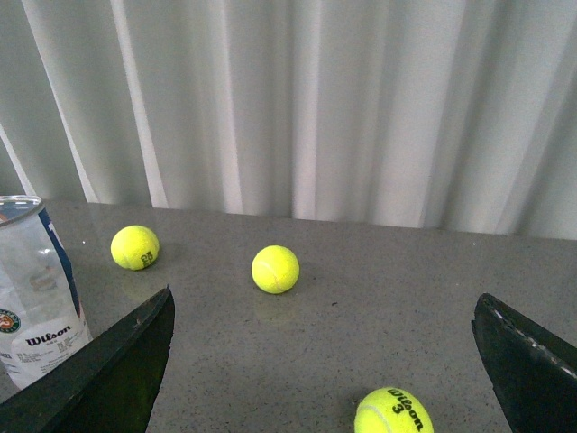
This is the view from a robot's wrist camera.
Find the distance between the can and the camera. Reply in plain English.
Its depth is about 28.9cm.
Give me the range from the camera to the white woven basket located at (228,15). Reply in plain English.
I can't spot any white woven basket.
